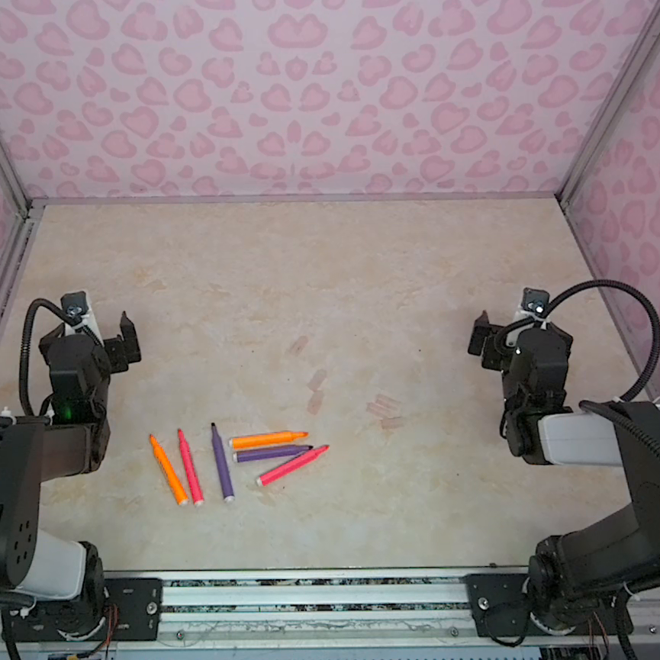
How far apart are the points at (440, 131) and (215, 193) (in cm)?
48.9
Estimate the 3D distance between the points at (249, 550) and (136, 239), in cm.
62.9
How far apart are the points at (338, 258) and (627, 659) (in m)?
0.71
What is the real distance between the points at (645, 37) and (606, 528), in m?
0.81
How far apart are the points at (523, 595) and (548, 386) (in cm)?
28.8
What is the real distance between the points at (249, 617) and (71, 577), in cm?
26.1
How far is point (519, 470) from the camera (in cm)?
86.7
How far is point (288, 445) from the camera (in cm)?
88.8
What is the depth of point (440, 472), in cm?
86.7
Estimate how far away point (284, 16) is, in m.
0.97
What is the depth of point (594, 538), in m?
0.60
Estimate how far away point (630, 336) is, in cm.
106.3
